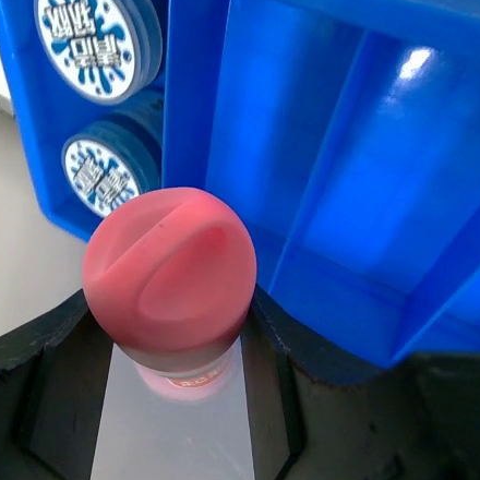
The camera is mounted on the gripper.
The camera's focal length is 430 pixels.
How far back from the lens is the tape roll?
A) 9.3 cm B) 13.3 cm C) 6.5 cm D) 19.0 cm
D)

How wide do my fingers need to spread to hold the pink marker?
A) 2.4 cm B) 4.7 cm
B)

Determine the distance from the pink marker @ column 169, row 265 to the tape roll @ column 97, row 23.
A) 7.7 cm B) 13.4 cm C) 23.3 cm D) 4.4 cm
B)

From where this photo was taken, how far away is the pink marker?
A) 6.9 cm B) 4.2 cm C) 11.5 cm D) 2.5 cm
C)

